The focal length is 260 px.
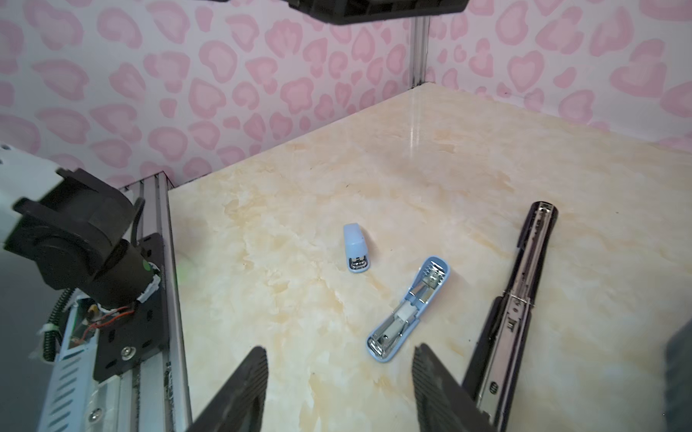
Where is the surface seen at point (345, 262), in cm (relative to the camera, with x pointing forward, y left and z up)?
(33.0, 0.1, -5.6)

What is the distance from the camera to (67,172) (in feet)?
0.807

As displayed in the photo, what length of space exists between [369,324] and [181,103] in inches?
21.71

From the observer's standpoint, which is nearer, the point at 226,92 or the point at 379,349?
the point at 379,349

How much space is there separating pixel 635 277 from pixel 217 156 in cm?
72.1

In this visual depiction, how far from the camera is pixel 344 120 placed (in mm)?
628

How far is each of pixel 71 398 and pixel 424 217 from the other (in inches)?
17.15

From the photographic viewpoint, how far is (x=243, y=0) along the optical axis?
1.623 ft

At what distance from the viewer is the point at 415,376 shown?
3.58 inches

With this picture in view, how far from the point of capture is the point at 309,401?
0.230m

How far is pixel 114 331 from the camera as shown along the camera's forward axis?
291mm

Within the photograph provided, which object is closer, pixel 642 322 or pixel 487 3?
pixel 642 322

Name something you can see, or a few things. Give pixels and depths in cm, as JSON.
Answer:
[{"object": "small light-blue stapler", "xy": [408, 310], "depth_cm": 26.0}]

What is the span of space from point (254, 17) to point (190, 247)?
0.449m

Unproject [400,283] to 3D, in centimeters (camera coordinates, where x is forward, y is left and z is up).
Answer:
(30.1, -6.2, -7.3)

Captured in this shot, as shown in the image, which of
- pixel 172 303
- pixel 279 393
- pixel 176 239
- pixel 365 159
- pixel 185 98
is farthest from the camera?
pixel 185 98

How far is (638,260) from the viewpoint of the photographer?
284mm

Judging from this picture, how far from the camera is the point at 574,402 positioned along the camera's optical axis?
0.209 meters
